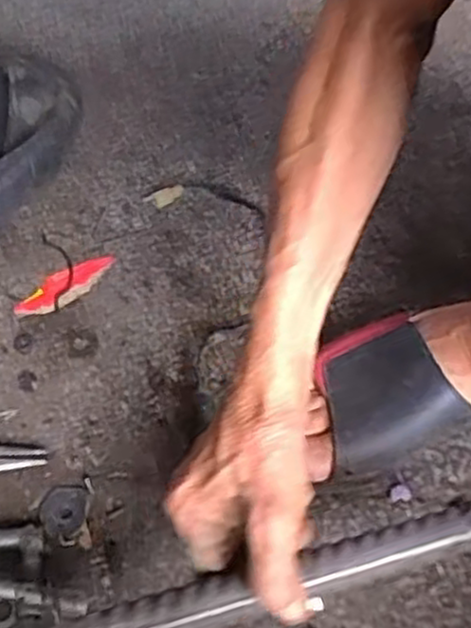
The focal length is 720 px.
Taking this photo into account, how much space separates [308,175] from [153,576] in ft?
0.852

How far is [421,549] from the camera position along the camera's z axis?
1.363 ft

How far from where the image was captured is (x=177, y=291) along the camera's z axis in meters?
0.608

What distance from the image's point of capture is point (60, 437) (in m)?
0.513

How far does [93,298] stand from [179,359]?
9.0 centimetres

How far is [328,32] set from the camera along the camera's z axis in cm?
36.7

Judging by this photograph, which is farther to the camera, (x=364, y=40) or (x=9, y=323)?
(x=9, y=323)

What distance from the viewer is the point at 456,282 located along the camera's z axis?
2.116 feet

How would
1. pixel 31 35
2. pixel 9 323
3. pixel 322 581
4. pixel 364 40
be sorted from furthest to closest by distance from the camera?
pixel 31 35
pixel 9 323
pixel 322 581
pixel 364 40

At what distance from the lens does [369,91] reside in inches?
14.54

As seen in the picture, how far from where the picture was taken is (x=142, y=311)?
0.590m

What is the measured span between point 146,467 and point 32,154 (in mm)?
282

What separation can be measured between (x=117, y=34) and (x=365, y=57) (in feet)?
1.900

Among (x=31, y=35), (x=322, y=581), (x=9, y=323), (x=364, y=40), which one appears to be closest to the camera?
(x=364, y=40)

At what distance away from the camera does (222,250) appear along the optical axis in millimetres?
639

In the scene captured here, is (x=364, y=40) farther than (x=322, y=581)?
No

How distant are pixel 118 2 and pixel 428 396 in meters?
0.680

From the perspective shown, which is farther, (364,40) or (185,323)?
(185,323)

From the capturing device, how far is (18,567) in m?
0.451

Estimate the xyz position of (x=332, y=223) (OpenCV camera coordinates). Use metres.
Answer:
(0.049, -0.049, 0.387)

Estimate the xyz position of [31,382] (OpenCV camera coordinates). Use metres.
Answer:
(-0.154, 0.050, 0.537)

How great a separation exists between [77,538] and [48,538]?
0.058ft

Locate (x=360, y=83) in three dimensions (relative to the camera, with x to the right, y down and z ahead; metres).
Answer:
(0.062, -0.117, 0.364)
